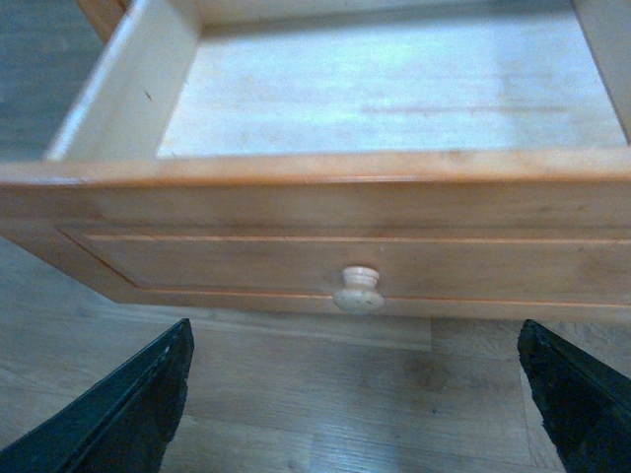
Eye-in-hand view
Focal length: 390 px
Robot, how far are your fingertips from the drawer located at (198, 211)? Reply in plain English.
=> 91 mm.
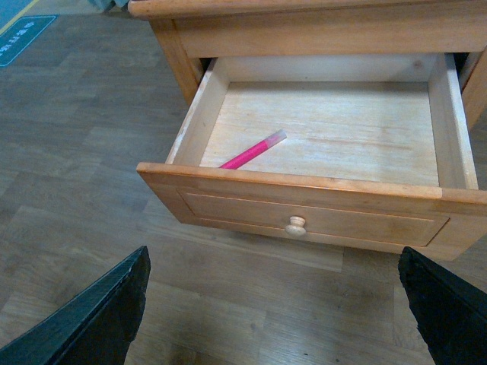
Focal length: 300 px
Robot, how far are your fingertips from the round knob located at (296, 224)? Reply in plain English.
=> 262 mm.
